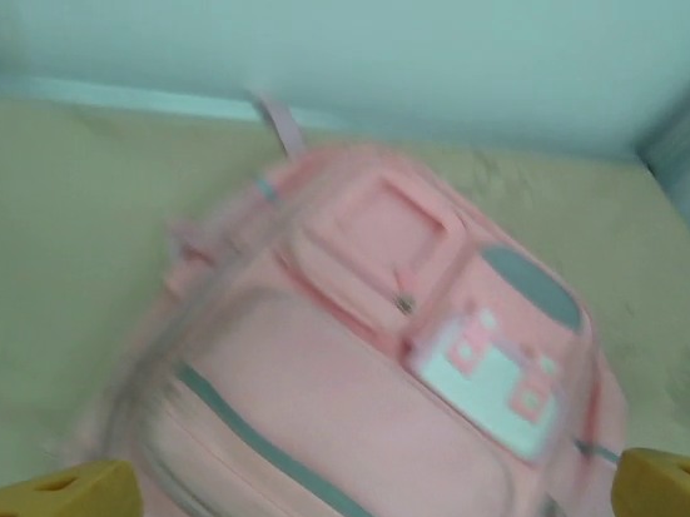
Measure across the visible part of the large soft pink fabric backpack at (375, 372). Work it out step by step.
Physical size ≈ 38.3 cm
Opposite edges: (120, 372), (610, 372)
Size in pixels = 610 - 120 = 490 px
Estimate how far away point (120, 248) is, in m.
0.384
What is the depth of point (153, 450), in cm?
26.3
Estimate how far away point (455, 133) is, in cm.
64.9
